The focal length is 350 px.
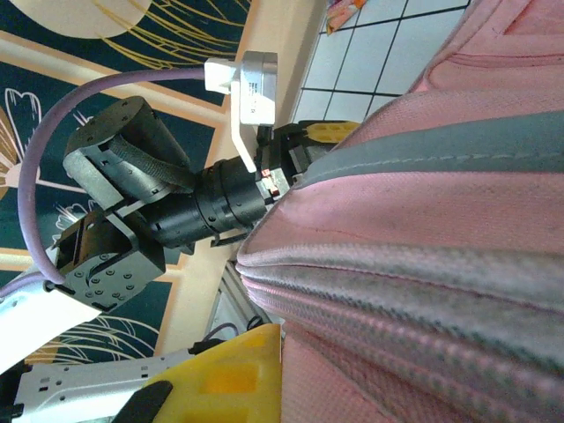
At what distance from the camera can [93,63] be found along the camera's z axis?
0.57 metres

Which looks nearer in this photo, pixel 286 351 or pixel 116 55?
pixel 286 351

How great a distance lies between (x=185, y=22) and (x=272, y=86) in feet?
1.61

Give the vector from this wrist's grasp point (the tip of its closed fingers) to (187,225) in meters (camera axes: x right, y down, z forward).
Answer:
(-0.078, -0.026, 0.187)

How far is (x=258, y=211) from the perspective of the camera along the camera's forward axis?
272 millimetres

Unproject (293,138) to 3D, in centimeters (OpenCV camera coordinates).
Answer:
(0.9, -5.9, 26.7)

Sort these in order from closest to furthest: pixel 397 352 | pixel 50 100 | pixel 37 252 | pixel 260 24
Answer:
pixel 397 352
pixel 37 252
pixel 50 100
pixel 260 24

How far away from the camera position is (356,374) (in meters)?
0.06

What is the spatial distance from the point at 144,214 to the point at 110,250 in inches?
1.47

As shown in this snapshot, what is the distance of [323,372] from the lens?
0.212ft

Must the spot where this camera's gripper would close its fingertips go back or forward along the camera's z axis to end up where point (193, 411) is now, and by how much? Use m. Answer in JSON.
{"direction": "back", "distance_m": 0.036}

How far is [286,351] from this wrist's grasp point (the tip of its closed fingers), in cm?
2.0

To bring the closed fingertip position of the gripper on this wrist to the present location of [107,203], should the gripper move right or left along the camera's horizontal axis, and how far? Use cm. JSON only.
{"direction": "left", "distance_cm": 12.9}

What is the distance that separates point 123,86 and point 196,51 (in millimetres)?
145

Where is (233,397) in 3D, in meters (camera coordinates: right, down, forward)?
(-0.008, 0.032, 0.060)

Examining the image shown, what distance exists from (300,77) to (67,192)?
1.553 feet

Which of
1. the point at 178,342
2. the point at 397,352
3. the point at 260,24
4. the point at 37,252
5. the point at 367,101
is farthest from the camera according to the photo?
the point at 178,342

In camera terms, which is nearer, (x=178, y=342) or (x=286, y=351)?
(x=286, y=351)

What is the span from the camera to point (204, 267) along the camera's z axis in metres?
0.79

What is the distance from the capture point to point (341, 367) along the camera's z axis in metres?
0.07

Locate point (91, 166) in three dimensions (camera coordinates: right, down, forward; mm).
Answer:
(-128, -33, 233)

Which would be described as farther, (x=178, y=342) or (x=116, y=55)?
(x=178, y=342)

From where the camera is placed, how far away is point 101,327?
0.73 meters

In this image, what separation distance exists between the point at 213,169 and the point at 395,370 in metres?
0.24

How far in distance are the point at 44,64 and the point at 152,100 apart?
0.17 metres

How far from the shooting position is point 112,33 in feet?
1.86

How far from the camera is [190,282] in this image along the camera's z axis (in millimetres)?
784
